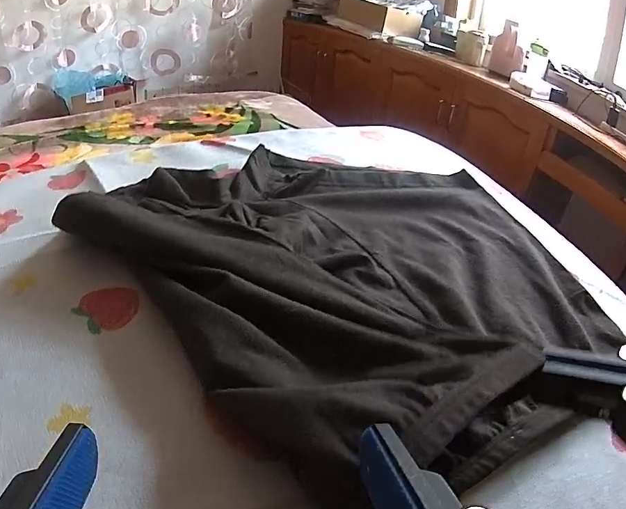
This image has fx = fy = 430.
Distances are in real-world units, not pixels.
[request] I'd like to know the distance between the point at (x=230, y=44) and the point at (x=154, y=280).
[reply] about 2.1m
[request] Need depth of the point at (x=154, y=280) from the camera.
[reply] about 0.2m
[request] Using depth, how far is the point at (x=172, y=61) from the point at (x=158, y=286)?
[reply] about 2.0m
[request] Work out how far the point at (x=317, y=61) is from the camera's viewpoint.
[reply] about 2.0m
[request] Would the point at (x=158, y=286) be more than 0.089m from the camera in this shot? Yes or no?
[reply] yes
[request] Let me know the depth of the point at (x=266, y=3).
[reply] about 2.0m
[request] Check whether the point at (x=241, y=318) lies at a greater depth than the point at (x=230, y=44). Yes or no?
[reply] no
